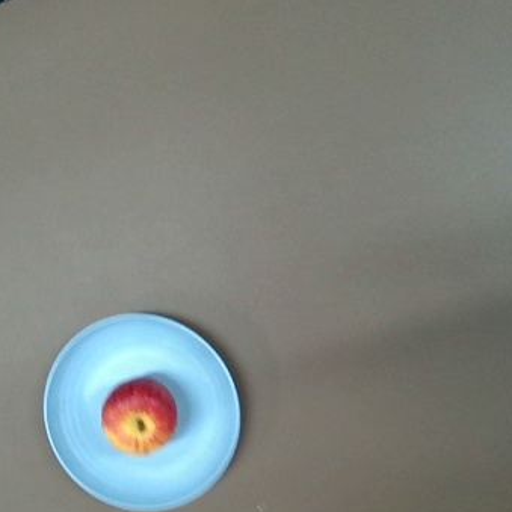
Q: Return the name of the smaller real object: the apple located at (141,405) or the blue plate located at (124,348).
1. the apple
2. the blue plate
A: 1. the apple
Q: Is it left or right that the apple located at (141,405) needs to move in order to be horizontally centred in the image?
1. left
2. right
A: 2. right
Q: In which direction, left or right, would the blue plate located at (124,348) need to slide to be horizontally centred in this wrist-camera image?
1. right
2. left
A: 1. right
